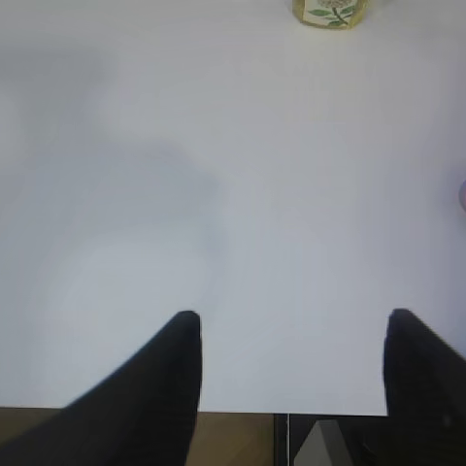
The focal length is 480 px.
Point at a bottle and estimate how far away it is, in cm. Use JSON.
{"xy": [321, 14], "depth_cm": 38.0}
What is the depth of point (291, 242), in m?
0.39
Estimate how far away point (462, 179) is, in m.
0.40
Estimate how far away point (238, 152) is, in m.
0.39
